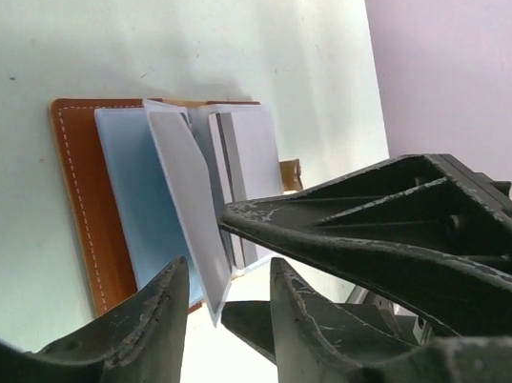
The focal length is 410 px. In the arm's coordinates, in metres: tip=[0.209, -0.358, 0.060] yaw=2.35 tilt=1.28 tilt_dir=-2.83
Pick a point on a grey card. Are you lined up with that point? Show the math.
Grey card: pixel (187, 202)
Spot straight below the gripper: (228, 266)
Gap right in the image ~ 0.008 m (measured parallel to the ground, though from here the point appears left of the landing spot)
Gap up in the image ~ 0.028 m
Image right, in the arm's axes = (cos(yaw), sin(yaw)) = (cos(2.35), sin(2.35)) = (-0.703, 0.711)
Image up, in the arm's axes = (-sin(yaw), cos(yaw)) = (-0.711, -0.703)
Move = gap right * image right + gap up * image up = 0.008 * (-0.703, 0.711) + 0.028 * (-0.711, -0.703) = (-0.026, -0.014) m
Target = tip + move = (0.209, -0.358) + (-0.026, -0.014) = (0.183, -0.372) m
Distance to move = sqrt((-0.026)**2 + (-0.014)**2) = 0.030 m
Lined up (within 0.02 m)? 0.030 >= 0.02, so no
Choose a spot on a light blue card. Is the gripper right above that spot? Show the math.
Light blue card: pixel (135, 198)
Spot straight below the gripper: (228, 266)
Gap right in the image ~ -0.002 m
Gap up in the image ~ 0.030 m
Image right, in the arm's axes = (cos(yaw), sin(yaw)) = (cos(2.35), sin(2.35)) = (-0.703, 0.711)
Image up, in the arm's axes = (-sin(yaw), cos(yaw)) = (-0.711, -0.703)
Move = gap right * image right + gap up * image up = -0.002 * (-0.703, 0.711) + 0.030 * (-0.711, -0.703) = (-0.020, -0.023) m
Target = tip + move = (0.209, -0.358) + (-0.020, -0.023) = (0.189, -0.381) m
Distance to move = sqrt((-0.020)**2 + (-0.023)**2) = 0.030 m
Lined up (within 0.02 m)? 0.030 >= 0.02, so no
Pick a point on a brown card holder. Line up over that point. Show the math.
Brown card holder: pixel (76, 191)
Spot straight below the gripper: (228, 266)
Gap right in the image ~ -0.028 m
Gap up in the image ~ 0.030 m
Image right, in the arm's axes = (cos(yaw), sin(yaw)) = (cos(2.35), sin(2.35)) = (-0.703, 0.711)
Image up, in the arm's axes = (-sin(yaw), cos(yaw)) = (-0.711, -0.703)
Move = gap right * image right + gap up * image up = -0.028 * (-0.703, 0.711) + 0.030 * (-0.711, -0.703) = (-0.002, -0.041) m
Target = tip + move = (0.209, -0.358) + (-0.002, -0.041) = (0.207, -0.399) m
Distance to move = sqrt((-0.002)**2 + (-0.041)**2) = 0.041 m
Already lined up (within 0.02 m)? 0.041 >= 0.02, so no
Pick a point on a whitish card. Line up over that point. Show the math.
Whitish card: pixel (256, 150)
Spot straight below the gripper: (228, 266)
Gap right in the image ~ 0.077 m
Gap up in the image ~ 0.070 m
Image right, in the arm's axes = (cos(yaw), sin(yaw)) = (cos(2.35), sin(2.35)) = (-0.703, 0.711)
Image up, in the arm's axes = (-sin(yaw), cos(yaw)) = (-0.711, -0.703)
Move = gap right * image right + gap up * image up = 0.077 * (-0.703, 0.711) + 0.070 * (-0.711, -0.703) = (-0.104, 0.006) m
Target = tip + move = (0.209, -0.358) + (-0.104, 0.006) = (0.105, -0.352) m
Distance to move = sqrt((-0.104)**2 + 0.006**2) = 0.104 m
Already lined up (within 0.02 m)? 0.104 >= 0.02, so no
